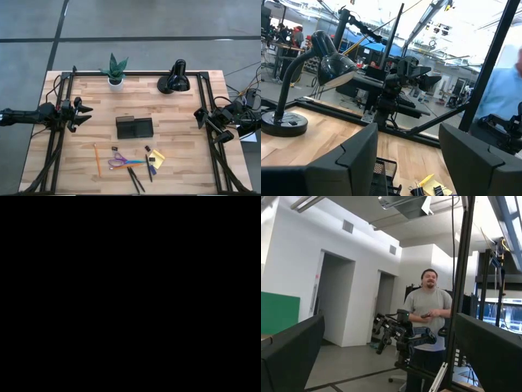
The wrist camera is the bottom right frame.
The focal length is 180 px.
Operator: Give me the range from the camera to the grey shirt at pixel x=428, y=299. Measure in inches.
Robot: 63.7 inches
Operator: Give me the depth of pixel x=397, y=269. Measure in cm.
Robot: 495.4 centimetres
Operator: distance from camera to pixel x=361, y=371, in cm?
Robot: 284.5 centimetres
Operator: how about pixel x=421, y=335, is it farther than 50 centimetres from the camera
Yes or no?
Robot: Yes
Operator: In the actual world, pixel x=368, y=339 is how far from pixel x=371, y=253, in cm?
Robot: 215.5 centimetres
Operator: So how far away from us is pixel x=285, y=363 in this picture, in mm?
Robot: 65 millimetres
